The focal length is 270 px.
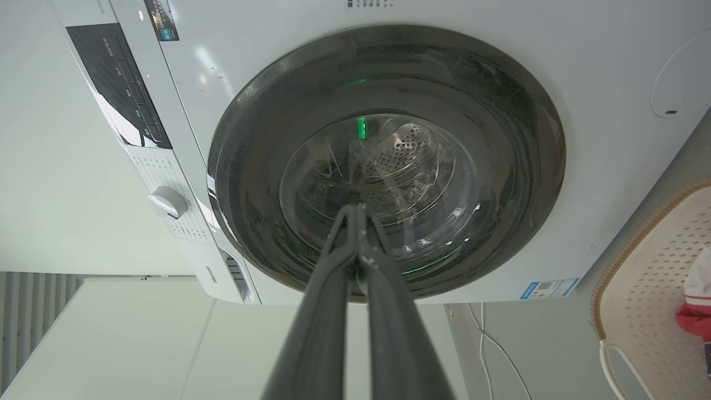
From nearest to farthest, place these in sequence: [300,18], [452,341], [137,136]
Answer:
[300,18]
[137,136]
[452,341]

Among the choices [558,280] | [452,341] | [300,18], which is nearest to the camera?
[300,18]

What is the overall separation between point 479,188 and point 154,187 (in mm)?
496

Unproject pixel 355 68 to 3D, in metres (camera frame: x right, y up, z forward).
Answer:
(0.002, 0.133, 0.282)

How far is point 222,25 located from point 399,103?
208 millimetres

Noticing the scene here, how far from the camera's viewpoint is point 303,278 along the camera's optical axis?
496mm

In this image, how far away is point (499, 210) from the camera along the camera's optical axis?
407mm

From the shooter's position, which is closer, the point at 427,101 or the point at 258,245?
the point at 427,101

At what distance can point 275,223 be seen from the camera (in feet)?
1.439

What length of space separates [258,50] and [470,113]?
0.818ft

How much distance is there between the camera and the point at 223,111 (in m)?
0.342

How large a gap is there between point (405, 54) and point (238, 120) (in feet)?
0.636

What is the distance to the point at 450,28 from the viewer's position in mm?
286

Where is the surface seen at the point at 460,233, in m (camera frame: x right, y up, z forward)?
(0.180, -0.061, 0.461)

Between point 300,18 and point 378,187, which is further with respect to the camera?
point 378,187

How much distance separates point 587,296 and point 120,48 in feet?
3.053

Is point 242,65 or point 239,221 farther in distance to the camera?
point 239,221

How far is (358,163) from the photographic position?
0.428 m

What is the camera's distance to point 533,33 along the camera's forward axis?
0.962ft

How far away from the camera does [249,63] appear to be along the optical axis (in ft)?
1.000

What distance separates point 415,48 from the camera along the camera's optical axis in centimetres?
27.6

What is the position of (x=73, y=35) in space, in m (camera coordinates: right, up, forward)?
(-0.335, 0.193, 0.306)

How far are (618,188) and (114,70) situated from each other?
0.748 metres
